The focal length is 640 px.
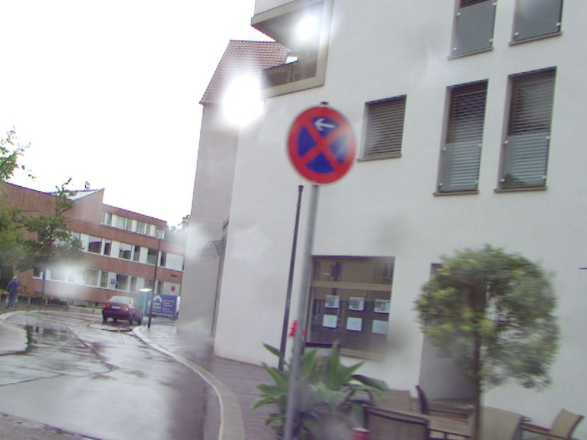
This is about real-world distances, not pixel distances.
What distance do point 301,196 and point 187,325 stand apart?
15571 millimetres

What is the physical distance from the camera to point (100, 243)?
62.8 metres

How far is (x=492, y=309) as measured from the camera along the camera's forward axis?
12.1ft

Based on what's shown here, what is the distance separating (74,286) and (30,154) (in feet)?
77.5

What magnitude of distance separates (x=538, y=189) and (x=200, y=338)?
1576 cm

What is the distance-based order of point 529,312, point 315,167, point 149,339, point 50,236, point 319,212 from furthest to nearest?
1. point 50,236
2. point 149,339
3. point 319,212
4. point 315,167
5. point 529,312

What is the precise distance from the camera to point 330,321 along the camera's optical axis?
16.0 metres

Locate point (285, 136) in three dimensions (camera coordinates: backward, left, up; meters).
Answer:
(-4.64, 0.08, 0.56)

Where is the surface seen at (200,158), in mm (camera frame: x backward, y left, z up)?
(-31334, 4646, 2873)

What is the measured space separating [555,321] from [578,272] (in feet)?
31.4

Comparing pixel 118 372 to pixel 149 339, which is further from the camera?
pixel 149 339

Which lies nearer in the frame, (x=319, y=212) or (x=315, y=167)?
(x=315, y=167)

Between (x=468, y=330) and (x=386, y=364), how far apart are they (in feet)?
36.6

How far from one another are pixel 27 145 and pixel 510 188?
32431mm

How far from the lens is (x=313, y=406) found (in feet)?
17.1

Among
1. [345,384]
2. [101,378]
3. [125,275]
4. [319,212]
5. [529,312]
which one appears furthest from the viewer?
[125,275]

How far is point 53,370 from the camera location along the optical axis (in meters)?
10.5

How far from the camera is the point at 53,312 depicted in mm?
35223

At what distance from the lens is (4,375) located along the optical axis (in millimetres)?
8912

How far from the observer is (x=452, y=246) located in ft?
45.6

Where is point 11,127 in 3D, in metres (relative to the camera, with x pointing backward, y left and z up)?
(-38.89, 17.68, 5.63)

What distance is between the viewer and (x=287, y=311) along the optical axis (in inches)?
621

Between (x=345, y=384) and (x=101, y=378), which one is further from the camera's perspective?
(x=101, y=378)
